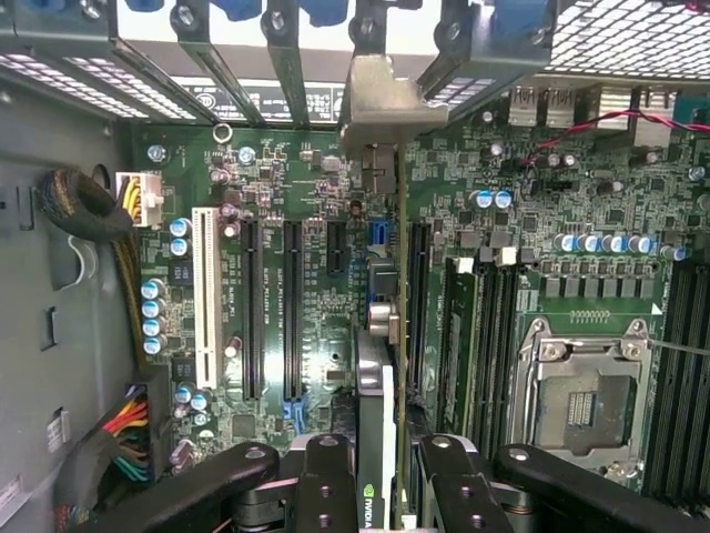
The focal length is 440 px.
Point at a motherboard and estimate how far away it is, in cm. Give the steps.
Location: (544, 255)
Endpoints: (144, 284), (665, 311)
Apparent span = √((665 − 144)² + (311 − 284)²) = 522 px
Real span ≈ 26.9 cm
Distance = focal length × real span ÷ apparent span = 440 × 26.9 ÷ 522 = 22.7 cm
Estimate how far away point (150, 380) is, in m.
0.199
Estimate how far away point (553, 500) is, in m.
0.090
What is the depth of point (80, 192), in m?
0.151
